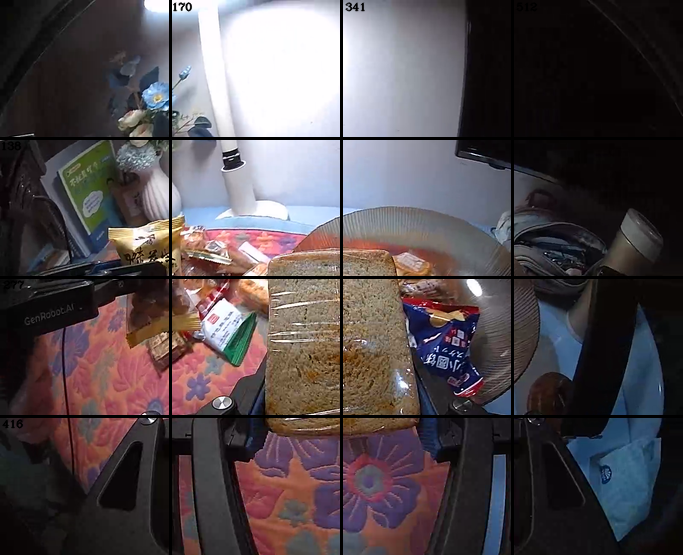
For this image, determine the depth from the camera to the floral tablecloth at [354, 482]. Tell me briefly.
0.179 m from the camera.
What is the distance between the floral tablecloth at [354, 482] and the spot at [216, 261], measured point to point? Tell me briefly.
About 0.289 m apart.
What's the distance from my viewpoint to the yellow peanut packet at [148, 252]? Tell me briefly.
Maybe 0.153 m.
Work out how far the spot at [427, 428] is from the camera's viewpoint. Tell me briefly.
The camera is 0.074 m from the spot at [427, 428].
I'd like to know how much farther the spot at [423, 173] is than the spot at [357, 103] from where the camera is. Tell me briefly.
By about 0.068 m.
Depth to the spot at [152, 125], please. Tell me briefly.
Around 0.328 m.
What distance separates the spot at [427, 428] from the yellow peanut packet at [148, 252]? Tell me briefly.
Straight line: 0.198 m.
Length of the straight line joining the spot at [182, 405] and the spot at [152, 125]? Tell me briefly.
Estimated: 0.476 m.
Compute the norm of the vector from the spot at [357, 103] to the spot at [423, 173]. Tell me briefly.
That's roughly 0.168 m.
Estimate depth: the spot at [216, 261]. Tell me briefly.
I'd estimate 0.304 m.
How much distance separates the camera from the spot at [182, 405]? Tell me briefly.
0.229 m or so.
